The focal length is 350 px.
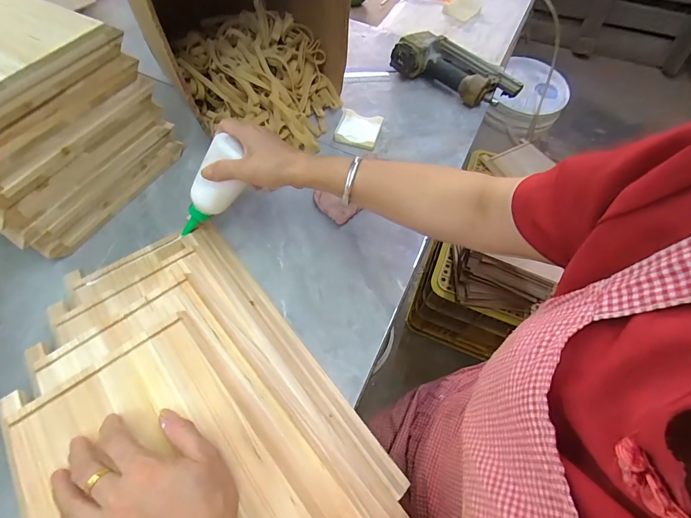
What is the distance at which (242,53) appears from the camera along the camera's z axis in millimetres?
590

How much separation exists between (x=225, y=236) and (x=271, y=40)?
14.84 inches

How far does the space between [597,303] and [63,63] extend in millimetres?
545

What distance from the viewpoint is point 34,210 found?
0.425 metres

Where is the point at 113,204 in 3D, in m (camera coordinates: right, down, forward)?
(-0.345, -0.081, 0.517)

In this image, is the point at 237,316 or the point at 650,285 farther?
the point at 237,316

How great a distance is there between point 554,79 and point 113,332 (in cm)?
141.9

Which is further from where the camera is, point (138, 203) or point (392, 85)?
point (392, 85)

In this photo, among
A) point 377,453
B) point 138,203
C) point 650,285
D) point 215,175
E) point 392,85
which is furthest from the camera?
point 392,85

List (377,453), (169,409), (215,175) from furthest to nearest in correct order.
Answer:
(215,175), (377,453), (169,409)

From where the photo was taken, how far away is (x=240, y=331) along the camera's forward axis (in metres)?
0.406

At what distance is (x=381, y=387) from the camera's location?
1.011m

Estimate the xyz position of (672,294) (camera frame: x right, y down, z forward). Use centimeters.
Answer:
(16.4, 1.8, 17.5)

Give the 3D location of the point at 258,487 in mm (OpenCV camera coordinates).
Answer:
(-77, 203, 309)

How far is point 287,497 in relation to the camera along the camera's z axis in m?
0.309

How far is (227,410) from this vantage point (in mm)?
340

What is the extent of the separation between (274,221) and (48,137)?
0.930 feet

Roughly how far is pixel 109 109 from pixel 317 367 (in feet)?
1.382

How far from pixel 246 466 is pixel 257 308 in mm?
181

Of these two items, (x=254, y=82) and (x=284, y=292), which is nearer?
(x=284, y=292)

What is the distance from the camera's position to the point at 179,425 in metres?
0.313

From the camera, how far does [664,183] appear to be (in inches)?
7.34

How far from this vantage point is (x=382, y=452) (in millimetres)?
386
